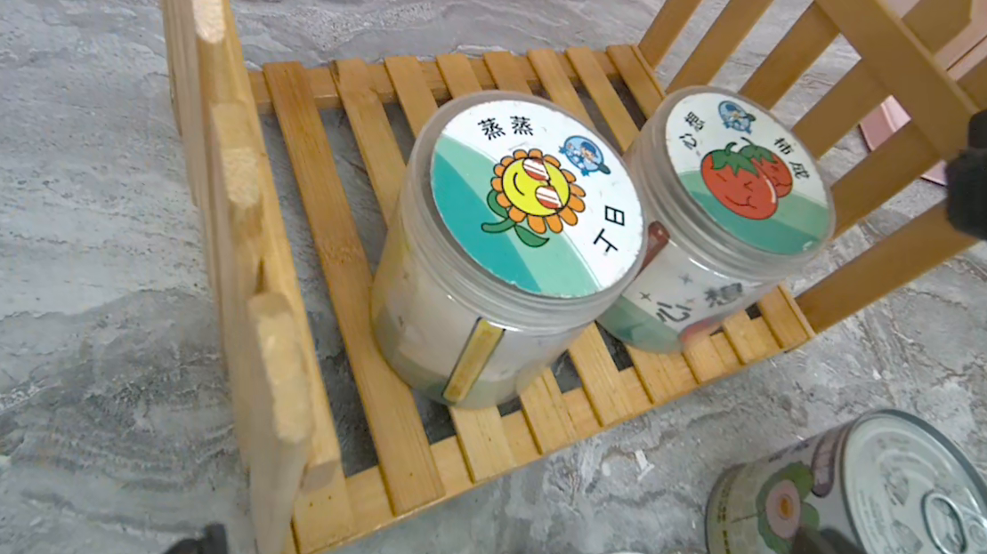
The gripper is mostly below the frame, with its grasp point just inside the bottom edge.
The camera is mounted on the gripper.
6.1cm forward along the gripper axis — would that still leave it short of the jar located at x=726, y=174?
Yes.
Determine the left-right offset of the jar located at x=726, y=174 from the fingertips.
Right by 8.4cm.
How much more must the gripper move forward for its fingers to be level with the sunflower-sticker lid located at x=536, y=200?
11.0cm.
